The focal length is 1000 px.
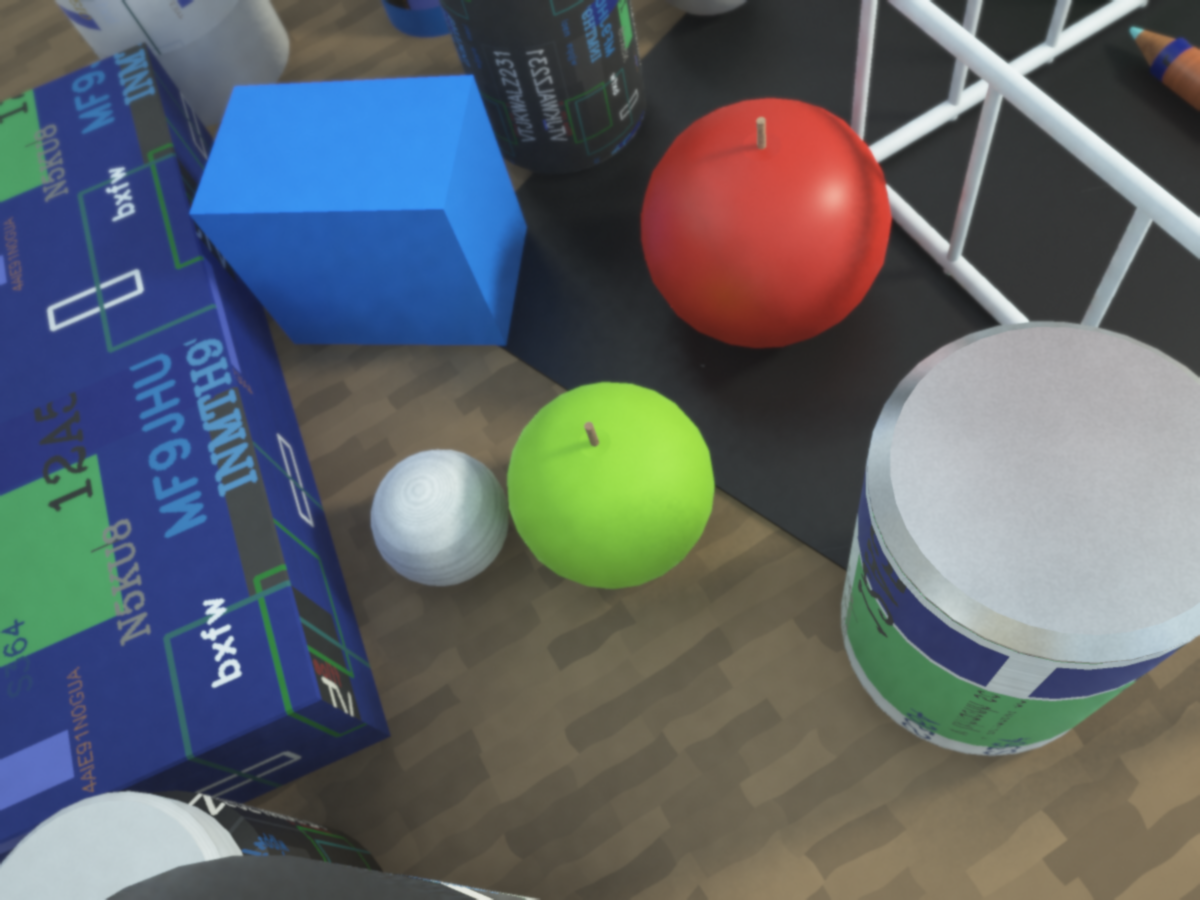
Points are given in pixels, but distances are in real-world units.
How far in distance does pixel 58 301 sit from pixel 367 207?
0.121 metres

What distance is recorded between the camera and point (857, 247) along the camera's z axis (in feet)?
0.962

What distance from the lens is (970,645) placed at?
194 mm

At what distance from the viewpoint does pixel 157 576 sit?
283 mm

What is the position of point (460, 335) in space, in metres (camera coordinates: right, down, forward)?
(-0.050, -0.041, 0.359)

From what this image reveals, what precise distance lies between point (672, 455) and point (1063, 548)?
0.368 ft

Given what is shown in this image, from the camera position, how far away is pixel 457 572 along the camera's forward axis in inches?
11.86

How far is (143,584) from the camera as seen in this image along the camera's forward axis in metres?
0.283

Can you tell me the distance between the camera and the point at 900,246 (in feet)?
1.160

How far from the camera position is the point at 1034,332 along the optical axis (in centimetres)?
20.8

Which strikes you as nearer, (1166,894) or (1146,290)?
(1166,894)

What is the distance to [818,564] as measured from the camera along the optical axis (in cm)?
30.9

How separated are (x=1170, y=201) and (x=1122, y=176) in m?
0.013

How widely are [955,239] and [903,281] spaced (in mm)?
24

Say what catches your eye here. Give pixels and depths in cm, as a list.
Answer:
- block [367,210]: 29.9 cm
- ball [439,517]: 29.2 cm

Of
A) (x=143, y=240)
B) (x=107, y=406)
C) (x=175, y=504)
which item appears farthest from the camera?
(x=143, y=240)

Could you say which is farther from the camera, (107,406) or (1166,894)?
(107,406)

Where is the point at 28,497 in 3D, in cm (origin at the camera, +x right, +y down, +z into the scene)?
(-17.4, 1.4, 30.3)
